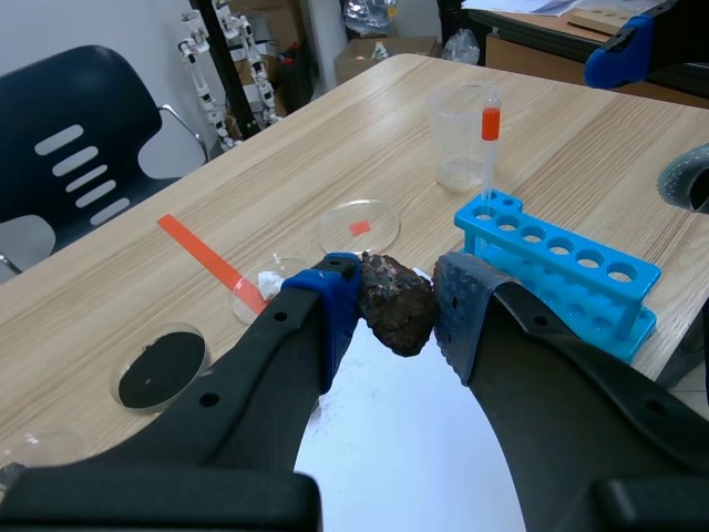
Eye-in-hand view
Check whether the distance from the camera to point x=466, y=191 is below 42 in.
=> Yes
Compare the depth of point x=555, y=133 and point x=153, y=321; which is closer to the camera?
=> That would be point x=153, y=321.
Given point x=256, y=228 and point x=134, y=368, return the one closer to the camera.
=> Should be point x=134, y=368.
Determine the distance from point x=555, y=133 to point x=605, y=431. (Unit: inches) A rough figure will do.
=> Roughly 22 in in a straight line.
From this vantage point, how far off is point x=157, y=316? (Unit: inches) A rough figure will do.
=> Depth: 18 in.
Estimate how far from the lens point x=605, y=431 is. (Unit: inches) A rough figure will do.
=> I'd estimate 3 in.
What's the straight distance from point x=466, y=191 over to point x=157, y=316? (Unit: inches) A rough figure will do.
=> Estimated: 14 in.
